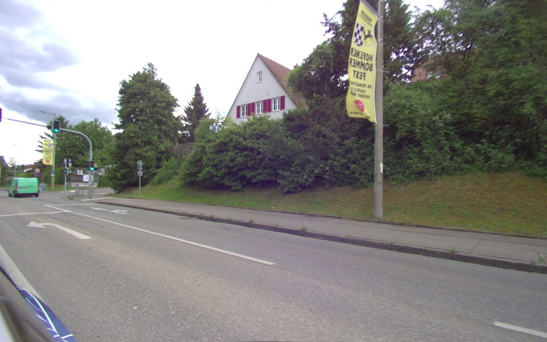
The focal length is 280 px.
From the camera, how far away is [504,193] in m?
8.59

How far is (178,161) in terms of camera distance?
25.2 m

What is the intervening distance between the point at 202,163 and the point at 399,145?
1130cm

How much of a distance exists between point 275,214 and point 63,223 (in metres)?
7.49

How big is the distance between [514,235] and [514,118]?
15.7ft

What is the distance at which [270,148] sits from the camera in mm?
15442

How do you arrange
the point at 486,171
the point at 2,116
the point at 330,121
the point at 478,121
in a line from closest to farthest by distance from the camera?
the point at 486,171 < the point at 478,121 < the point at 330,121 < the point at 2,116

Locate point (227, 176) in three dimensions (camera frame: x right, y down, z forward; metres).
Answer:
(-2.43, 0.36, 16.63)

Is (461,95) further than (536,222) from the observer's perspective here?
Yes

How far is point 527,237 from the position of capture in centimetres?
686

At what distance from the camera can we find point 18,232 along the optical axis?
313 inches

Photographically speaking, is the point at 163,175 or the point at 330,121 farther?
the point at 163,175

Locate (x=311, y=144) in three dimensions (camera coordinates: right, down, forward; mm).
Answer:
(1873, -1097, 12497)

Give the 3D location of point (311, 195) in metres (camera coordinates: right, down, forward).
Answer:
(1.92, 1.14, 12.87)

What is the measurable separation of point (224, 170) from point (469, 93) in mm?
11510

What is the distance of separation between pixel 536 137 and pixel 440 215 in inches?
179

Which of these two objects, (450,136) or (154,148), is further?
(154,148)

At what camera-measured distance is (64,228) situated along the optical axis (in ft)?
27.6

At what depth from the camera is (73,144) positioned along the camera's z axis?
48.0 metres

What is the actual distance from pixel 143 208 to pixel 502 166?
15673mm

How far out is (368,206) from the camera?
10506 mm

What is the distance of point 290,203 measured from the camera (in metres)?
12.7

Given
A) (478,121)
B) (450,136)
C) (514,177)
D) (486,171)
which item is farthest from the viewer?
(450,136)
